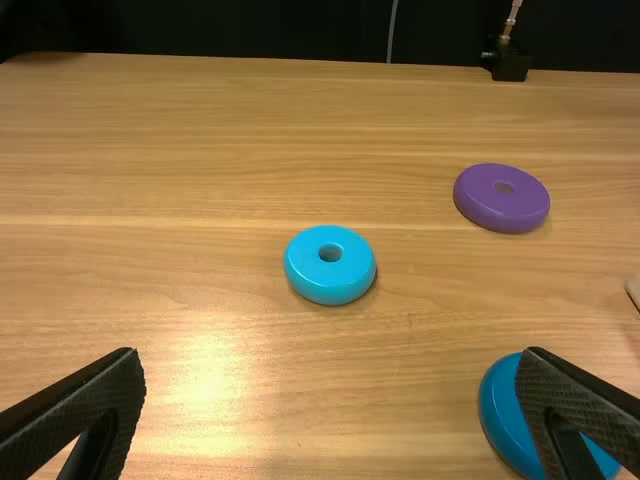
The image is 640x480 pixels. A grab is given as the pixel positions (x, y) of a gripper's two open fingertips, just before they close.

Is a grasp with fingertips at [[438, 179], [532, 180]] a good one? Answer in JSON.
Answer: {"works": false, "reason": "slips"}

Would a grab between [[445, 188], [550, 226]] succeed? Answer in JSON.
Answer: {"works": true}

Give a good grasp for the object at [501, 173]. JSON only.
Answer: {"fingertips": [[447, 184], [552, 222]]}

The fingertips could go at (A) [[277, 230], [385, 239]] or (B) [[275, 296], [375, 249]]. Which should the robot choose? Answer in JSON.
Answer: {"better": "B", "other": "slips"}

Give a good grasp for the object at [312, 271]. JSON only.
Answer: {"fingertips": [[270, 266], [388, 275]]}

